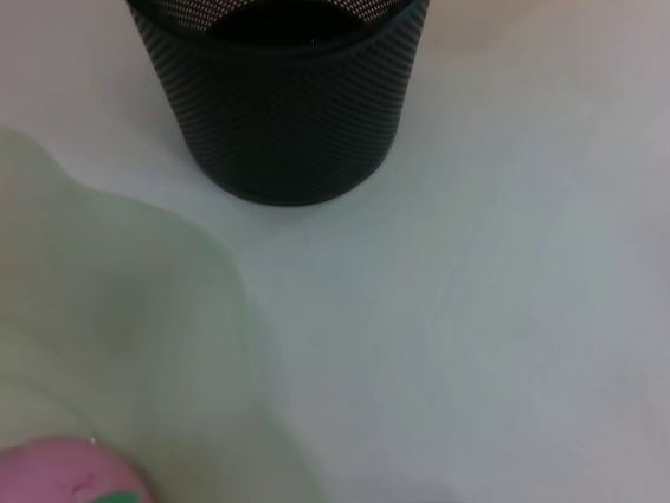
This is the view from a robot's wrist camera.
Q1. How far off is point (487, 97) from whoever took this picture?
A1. Looks like 26.2 cm.

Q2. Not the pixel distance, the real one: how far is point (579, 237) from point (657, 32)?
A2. I'd say 8.6 cm.

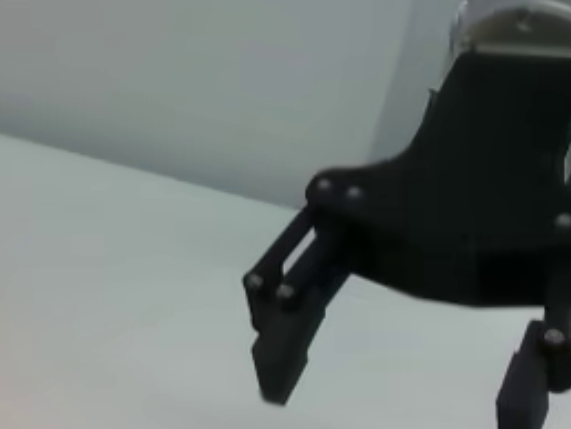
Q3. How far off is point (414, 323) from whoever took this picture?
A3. Looks like 70.2 cm.

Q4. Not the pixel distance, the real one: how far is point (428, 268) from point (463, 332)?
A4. I'd say 28.1 cm.

